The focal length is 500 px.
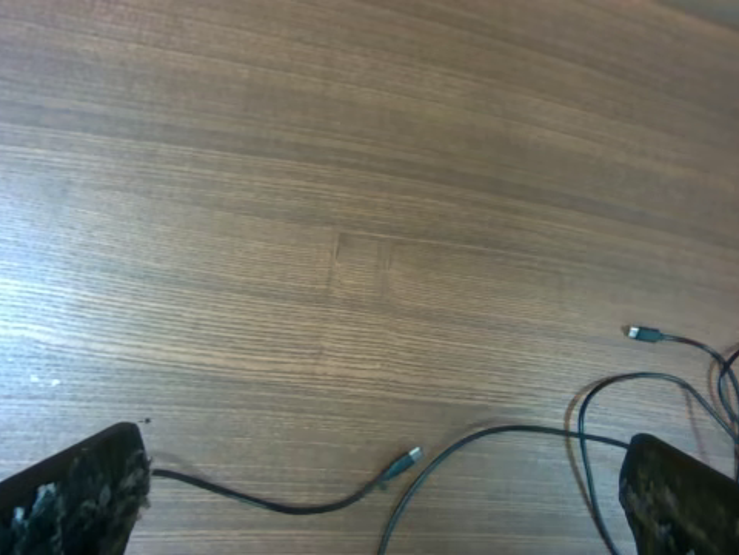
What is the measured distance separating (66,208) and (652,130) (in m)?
0.448

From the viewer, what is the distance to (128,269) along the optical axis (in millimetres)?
301

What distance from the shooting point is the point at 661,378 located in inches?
14.43

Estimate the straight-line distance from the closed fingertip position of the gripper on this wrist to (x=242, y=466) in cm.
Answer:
22.2

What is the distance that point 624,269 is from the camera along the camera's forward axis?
381 millimetres

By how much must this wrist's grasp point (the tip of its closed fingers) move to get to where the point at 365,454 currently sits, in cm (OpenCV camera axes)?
(-0.5, 7.4, 21.2)

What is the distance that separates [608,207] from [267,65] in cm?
28.1

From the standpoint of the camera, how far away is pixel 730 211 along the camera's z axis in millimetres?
420

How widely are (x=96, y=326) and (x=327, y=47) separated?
0.244 meters

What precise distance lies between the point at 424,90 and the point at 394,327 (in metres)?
0.182

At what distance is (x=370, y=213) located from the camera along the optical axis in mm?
343

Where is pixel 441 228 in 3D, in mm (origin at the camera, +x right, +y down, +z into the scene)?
(51, -34, 353)

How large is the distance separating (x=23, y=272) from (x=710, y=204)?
51.1 centimetres

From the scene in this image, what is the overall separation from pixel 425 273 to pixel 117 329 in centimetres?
19.3

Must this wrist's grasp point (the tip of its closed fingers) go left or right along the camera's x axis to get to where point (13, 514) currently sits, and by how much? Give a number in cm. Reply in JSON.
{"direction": "left", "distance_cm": 4.8}

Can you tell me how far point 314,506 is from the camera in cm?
29.4

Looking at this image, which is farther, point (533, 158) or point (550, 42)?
point (550, 42)

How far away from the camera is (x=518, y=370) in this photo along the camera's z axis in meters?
0.342

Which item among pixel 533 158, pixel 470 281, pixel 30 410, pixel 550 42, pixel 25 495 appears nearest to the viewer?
pixel 25 495

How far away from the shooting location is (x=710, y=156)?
0.429m

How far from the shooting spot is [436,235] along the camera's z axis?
35.1cm

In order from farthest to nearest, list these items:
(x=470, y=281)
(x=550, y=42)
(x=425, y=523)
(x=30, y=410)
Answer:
(x=550, y=42) → (x=470, y=281) → (x=425, y=523) → (x=30, y=410)

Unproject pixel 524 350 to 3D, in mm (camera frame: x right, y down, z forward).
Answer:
(109, 51, 346)

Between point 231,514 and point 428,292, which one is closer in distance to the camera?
point 231,514

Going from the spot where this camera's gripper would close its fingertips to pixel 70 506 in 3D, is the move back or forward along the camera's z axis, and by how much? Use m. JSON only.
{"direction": "back", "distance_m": 0.020}

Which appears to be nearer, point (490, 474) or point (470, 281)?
point (490, 474)

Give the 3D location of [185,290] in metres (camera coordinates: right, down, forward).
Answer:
(-0.111, 0.008, 0.305)
